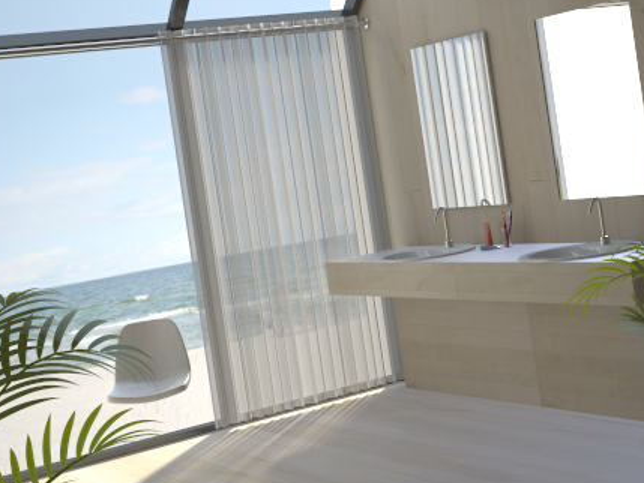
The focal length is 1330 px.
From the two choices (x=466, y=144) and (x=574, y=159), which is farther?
(x=466, y=144)

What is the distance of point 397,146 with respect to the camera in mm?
7399

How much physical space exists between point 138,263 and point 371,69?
33.2 ft

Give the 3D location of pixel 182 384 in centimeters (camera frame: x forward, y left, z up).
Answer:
(625, 64, -66)

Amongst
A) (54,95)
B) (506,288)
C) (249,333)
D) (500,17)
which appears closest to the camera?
(506,288)

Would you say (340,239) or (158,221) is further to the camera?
(158,221)

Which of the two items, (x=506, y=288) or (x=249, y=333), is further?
(x=249, y=333)

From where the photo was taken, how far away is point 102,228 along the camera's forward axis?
1706cm

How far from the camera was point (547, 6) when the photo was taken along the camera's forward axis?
609 cm

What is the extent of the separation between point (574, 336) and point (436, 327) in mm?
1133

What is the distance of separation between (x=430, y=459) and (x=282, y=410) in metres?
1.58

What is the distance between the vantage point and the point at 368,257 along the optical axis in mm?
7140

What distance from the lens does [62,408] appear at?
16983mm

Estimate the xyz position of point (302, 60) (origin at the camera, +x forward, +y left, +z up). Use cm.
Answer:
(730, 11, 100)

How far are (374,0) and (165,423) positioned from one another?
10876 mm

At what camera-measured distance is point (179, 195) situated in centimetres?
1728

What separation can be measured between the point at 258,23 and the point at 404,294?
1.77 m

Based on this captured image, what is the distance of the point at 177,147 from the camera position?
6923mm

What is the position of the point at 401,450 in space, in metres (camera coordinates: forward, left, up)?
(5.99, -0.36, -0.93)

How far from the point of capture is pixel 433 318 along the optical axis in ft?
23.4

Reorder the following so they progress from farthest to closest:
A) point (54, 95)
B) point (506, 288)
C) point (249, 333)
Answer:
point (54, 95) → point (249, 333) → point (506, 288)

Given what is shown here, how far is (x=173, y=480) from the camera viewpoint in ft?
20.1

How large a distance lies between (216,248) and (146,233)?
33.8ft
